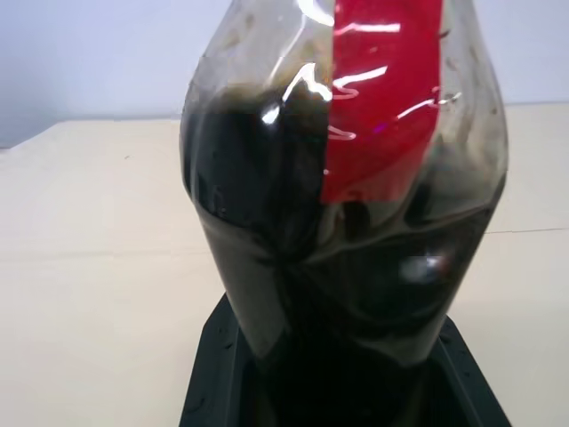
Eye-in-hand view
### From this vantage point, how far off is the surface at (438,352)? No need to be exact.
7 cm

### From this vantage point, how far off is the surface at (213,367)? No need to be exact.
6 cm

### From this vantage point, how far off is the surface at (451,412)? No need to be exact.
6 cm

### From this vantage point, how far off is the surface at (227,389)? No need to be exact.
6 cm

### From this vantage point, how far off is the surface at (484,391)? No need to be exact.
6 cm

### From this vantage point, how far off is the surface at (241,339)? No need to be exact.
7 cm

